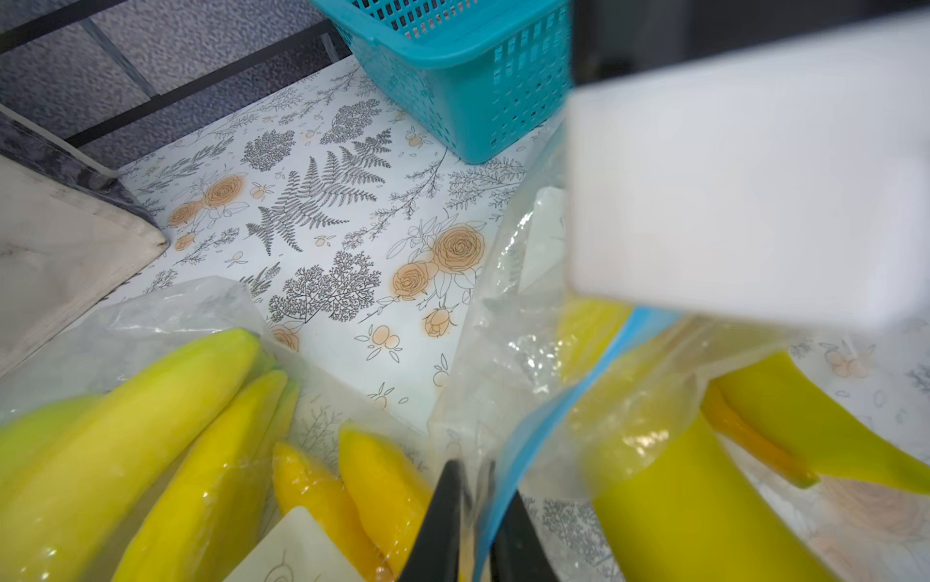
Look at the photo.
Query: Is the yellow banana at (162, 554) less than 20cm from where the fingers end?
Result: yes
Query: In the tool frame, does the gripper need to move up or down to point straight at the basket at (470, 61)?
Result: up
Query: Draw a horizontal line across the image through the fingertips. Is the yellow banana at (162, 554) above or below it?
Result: below
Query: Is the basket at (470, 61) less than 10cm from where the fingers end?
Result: no
